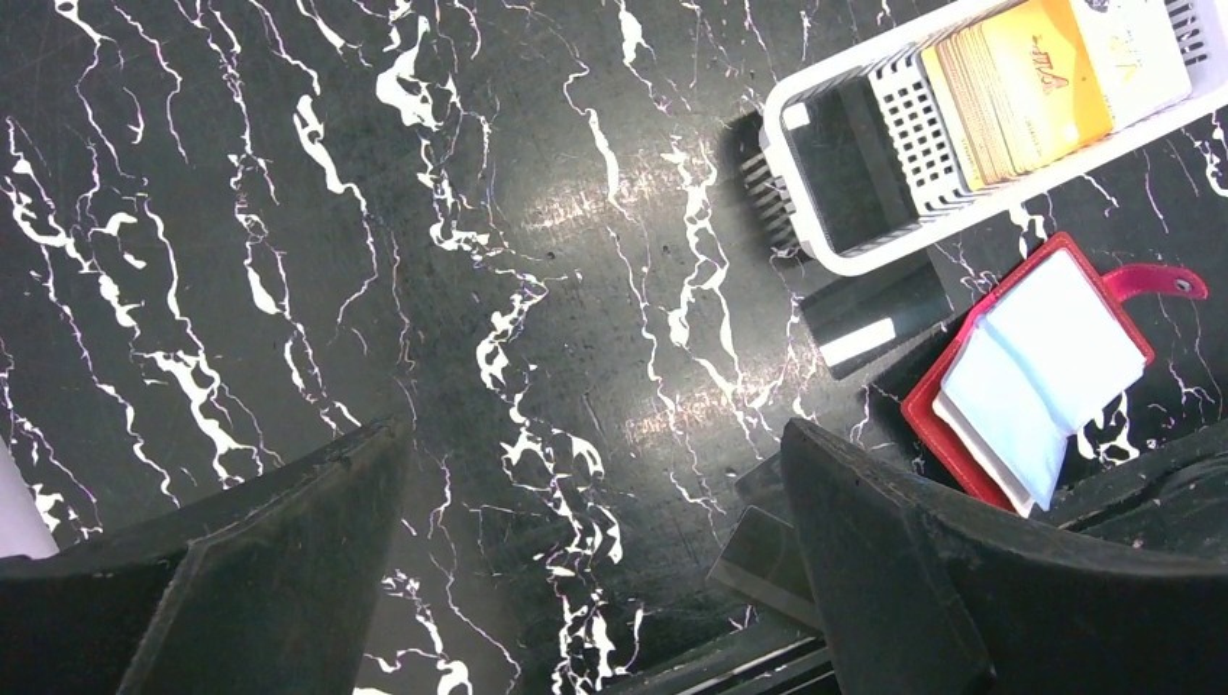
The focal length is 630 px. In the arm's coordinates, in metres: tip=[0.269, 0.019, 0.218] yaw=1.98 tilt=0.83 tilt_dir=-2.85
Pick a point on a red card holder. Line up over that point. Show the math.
Red card holder: pixel (1131, 281)
Where the gripper would land: (549, 364)
Offset right in the image ≈ 0.354 m
Offset up in the image ≈ 0.050 m
Image right, in the arm's axes = (cos(yaw), sin(yaw)) = (cos(1.98), sin(1.98)) = (-0.398, 0.917)
Image up, in the arm's axes = (-sin(yaw), cos(yaw)) = (-0.917, -0.398)
Move = offset right × image right + offset up × image up = 0.354 × (-0.398, 0.917) + 0.050 × (-0.917, -0.398) = (-0.187, 0.305) m
Target = tip + move = (0.269, 0.019) + (-0.187, 0.305) = (0.082, 0.324) m
Length of the move = √((-0.187)² + 0.305²) = 0.358 m
Already lined up (within 0.02 m)? 0.358 ≥ 0.02, so no
